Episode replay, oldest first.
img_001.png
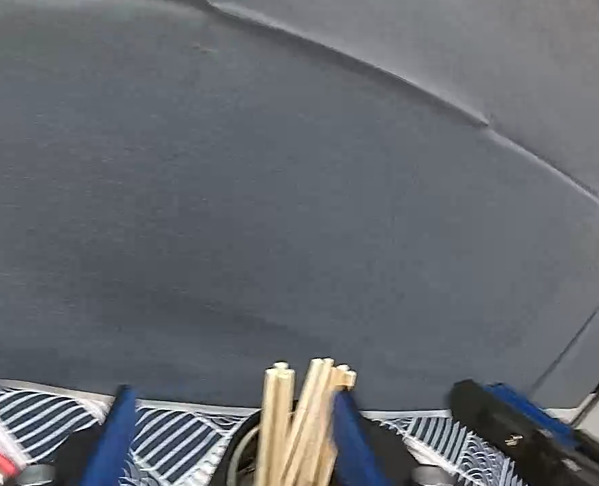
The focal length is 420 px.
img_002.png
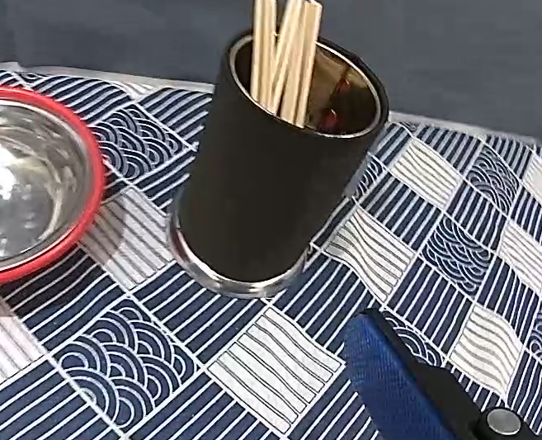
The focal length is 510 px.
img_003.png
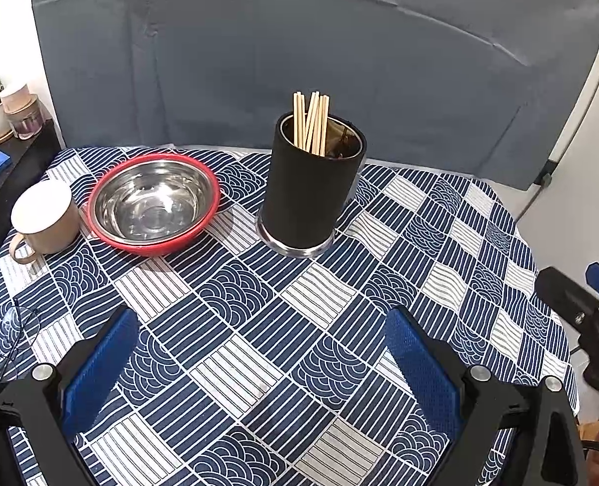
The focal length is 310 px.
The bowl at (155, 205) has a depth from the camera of 40 cm.
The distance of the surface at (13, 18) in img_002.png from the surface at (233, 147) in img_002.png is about 28 cm.
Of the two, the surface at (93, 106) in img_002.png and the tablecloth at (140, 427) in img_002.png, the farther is the surface at (93, 106) in img_002.png.
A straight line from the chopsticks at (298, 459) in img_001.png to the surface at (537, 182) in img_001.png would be 30 cm long.
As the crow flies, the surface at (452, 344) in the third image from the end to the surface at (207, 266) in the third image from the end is 27 cm.
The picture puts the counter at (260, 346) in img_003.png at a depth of 33 cm.
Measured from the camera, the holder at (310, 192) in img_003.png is 34 cm away.
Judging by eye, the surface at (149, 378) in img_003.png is 28 cm from the camera.
